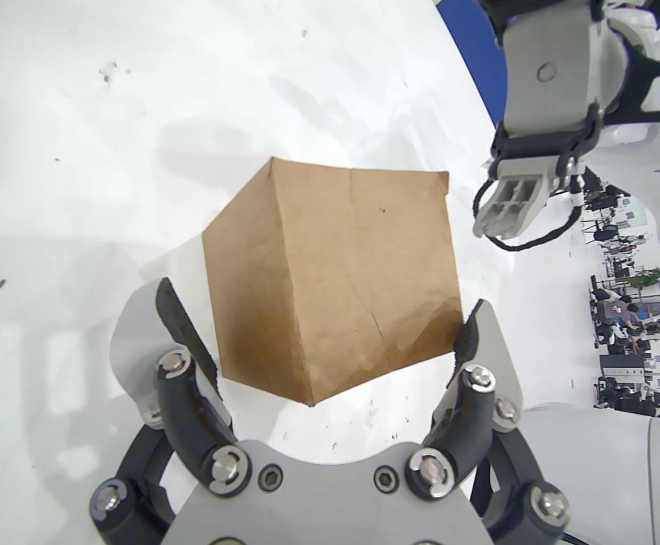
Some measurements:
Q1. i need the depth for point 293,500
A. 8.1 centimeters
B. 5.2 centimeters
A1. B

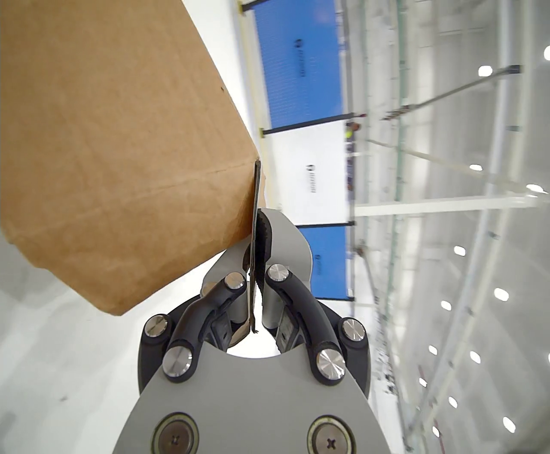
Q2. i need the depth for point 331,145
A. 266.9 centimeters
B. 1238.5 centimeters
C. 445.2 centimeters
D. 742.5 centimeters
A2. A

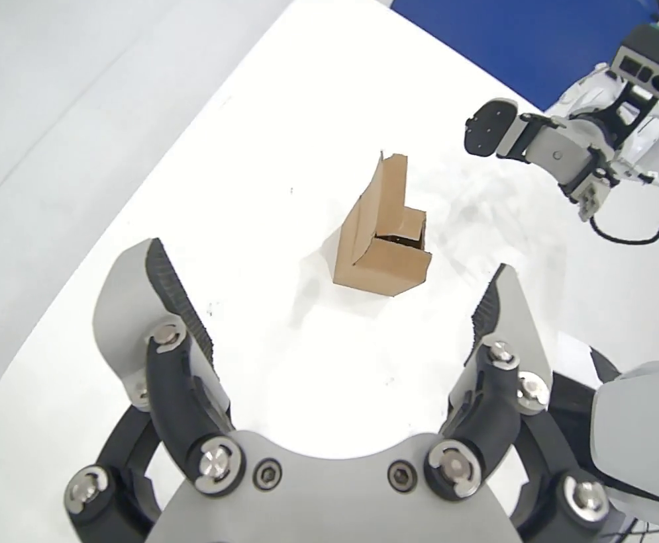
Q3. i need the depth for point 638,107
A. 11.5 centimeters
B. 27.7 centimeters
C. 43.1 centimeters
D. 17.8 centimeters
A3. B

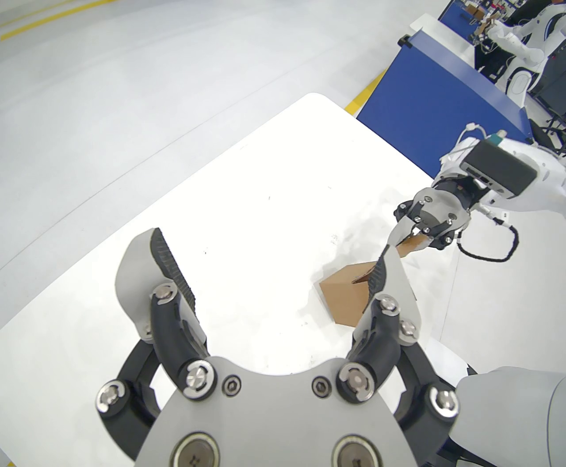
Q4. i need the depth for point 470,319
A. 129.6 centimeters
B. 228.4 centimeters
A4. A

